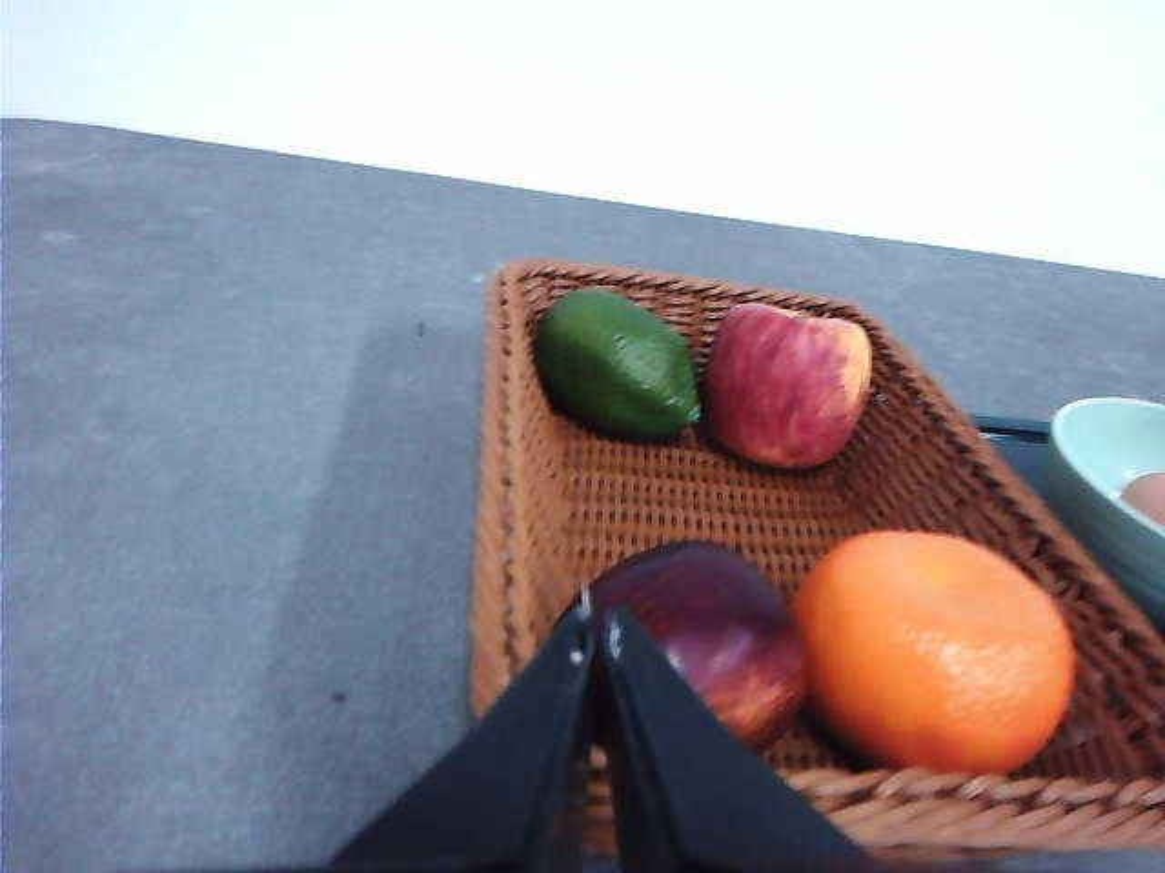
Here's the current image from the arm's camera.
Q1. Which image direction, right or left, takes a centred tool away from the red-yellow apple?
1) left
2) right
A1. 1) left

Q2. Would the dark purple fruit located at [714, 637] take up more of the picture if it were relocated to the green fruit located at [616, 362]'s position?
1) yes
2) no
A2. 2) no

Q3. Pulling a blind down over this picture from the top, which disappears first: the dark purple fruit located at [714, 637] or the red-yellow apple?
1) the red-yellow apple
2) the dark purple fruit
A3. 1) the red-yellow apple

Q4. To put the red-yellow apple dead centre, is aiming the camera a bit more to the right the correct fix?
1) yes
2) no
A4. 1) yes

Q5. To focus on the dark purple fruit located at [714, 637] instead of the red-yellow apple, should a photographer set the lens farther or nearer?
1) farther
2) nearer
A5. 2) nearer

